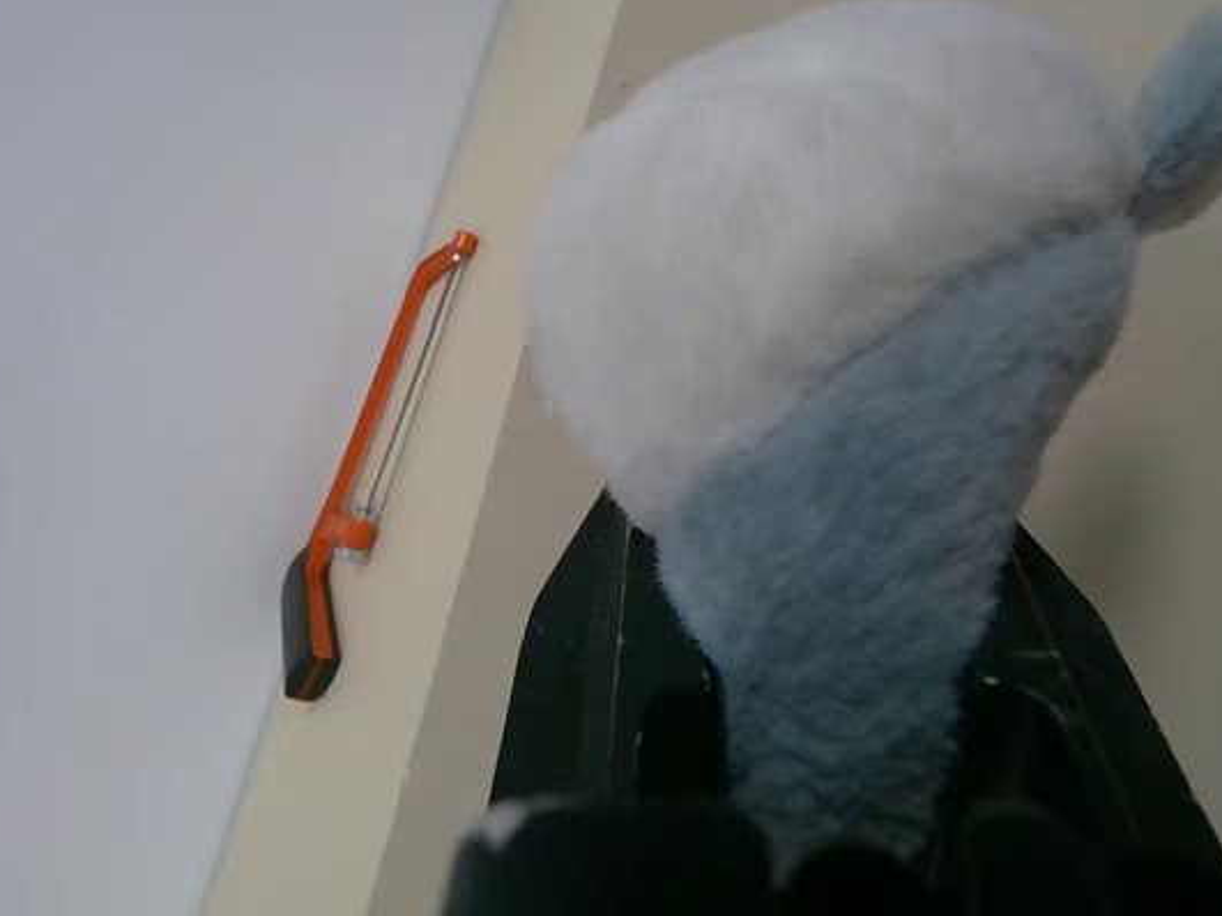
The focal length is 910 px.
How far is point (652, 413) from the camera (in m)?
0.066
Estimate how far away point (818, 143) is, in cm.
6.5
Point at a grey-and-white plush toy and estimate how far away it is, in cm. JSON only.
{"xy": [829, 277], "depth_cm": 6.1}
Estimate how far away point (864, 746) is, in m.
0.059
